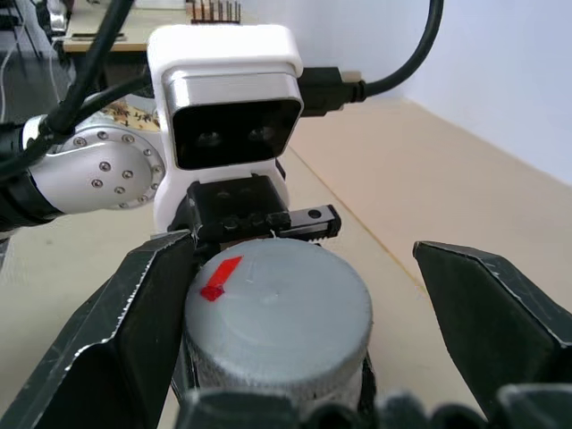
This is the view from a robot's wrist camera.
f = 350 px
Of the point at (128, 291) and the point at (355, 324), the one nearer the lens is the point at (128, 291).
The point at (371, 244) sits 428 mm from the camera.
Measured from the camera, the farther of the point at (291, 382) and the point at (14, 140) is the point at (14, 140).
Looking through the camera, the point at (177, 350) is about 82 mm away.
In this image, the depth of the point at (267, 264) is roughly 99 mm.
